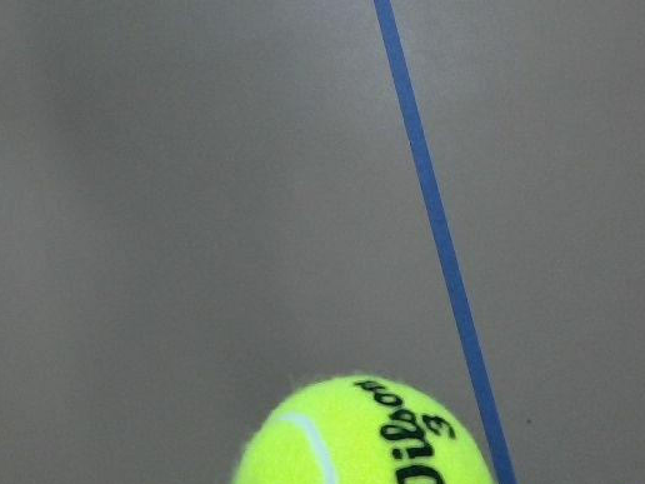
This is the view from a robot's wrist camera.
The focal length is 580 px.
<question>Checking: how far is the surface at x=28, y=385 from my camera right now? Round it.</question>
<answer>Approx. 0.36 metres</answer>
<question>From the camera, how far is the surface at x=43, y=312? Round it.</question>
<answer>Approx. 0.37 metres</answer>
<question>Please estimate how far the surface at x=141, y=300 lies from the surface at x=28, y=385. Round it.</question>
<answer>Approx. 0.09 metres</answer>
<question>Guess how far the surface at x=546, y=450 is from the lens. Round it.</question>
<answer>Approx. 0.34 metres</answer>
<question>Is the separation between the surface at x=455, y=310 and the camera under 0.6 metres? True or false?</question>
<answer>True</answer>
<question>Give me the depth of the surface at x=145, y=44. Round it.</question>
<answer>Approx. 0.37 metres</answer>
<question>Tell me if the surface at x=530, y=201 is nearer to the camera than 0.5 metres. True or false?</question>
<answer>True</answer>
<question>Give me the depth of the surface at x=141, y=300. Round it.</question>
<answer>Approx. 0.36 metres</answer>
